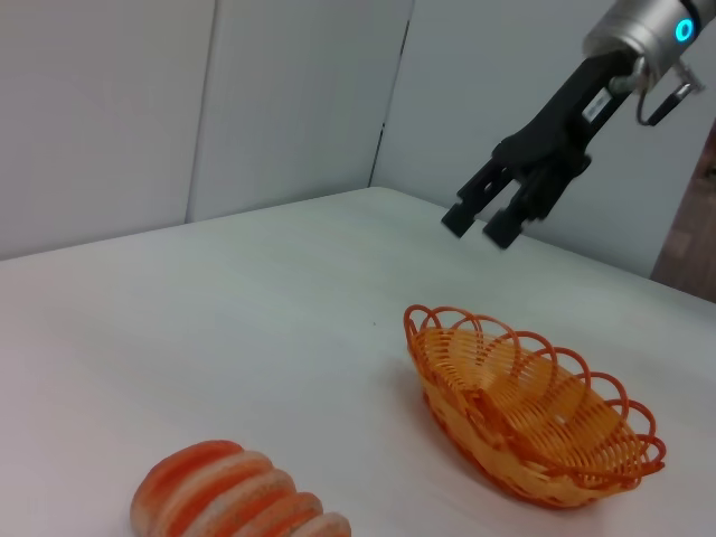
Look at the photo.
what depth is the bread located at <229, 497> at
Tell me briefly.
From the viewpoint of this photo, the bread located at <229, 497> is 24.6 cm away.
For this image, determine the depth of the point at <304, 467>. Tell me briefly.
The depth of the point at <304, 467> is 33.8 cm.
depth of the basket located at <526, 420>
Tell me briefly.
The basket located at <526, 420> has a depth from the camera of 42.3 cm.
